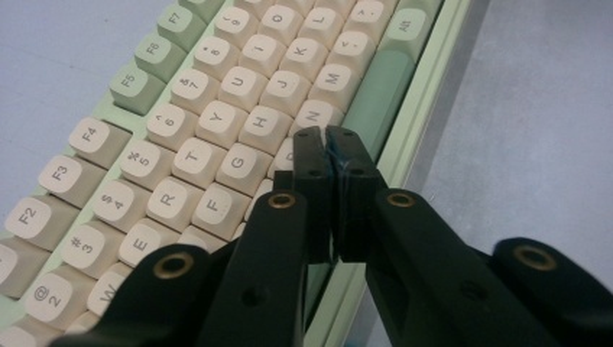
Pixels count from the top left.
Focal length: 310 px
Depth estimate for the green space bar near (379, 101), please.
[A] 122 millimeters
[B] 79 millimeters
A
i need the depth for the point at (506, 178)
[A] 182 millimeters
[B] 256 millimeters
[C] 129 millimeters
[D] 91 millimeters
C
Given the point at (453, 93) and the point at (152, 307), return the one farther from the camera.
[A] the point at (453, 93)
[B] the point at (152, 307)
A
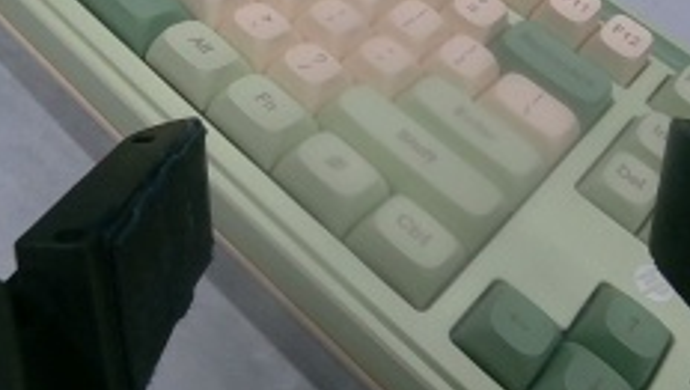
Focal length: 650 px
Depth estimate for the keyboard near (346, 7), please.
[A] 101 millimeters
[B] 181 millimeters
B
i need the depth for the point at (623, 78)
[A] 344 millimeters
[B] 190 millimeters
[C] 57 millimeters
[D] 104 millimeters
B
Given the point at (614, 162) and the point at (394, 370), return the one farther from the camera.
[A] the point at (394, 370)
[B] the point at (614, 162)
B
